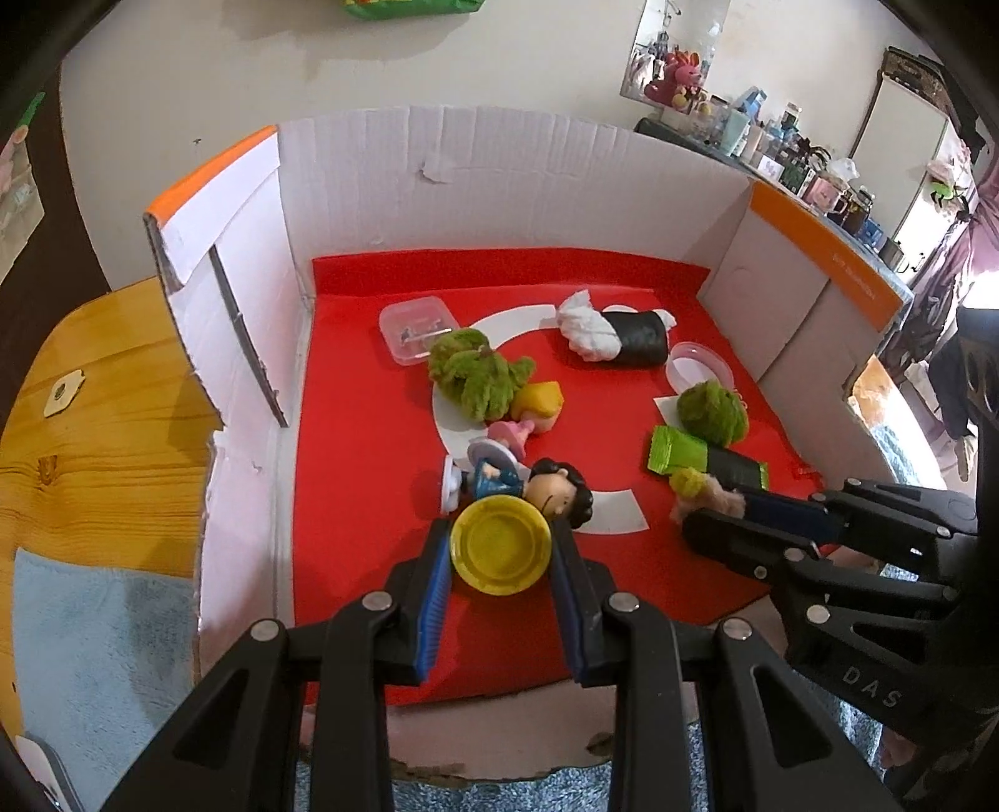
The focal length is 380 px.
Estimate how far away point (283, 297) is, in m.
0.149
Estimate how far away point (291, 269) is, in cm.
16.1
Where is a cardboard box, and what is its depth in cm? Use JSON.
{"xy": [500, 182], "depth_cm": 16.5}
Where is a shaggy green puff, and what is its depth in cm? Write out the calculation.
Location: (475, 375)
Edges: (429, 351), (514, 396)
Span in pixels = sqrt((514 - 429)**2 + (396 - 351)**2) = 96 px
Real span ~ 3.8 cm
Depth = focal length * real span / span in pixels = 380 * 3.8 / 96 = 15.0 cm
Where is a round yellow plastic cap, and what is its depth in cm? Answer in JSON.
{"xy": [501, 545], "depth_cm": 11.1}
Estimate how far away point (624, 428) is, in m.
0.170
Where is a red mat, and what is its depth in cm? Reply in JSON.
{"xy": [363, 475], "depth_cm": 14.1}
